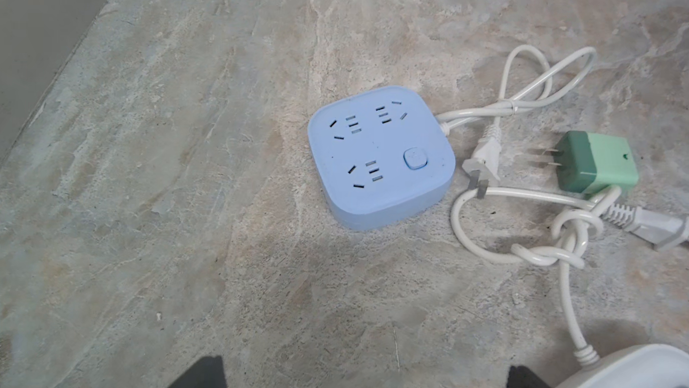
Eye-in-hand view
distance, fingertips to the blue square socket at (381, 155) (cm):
16.4
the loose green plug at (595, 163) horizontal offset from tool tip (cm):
17.1 to the right
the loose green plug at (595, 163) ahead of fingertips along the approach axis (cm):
16.1
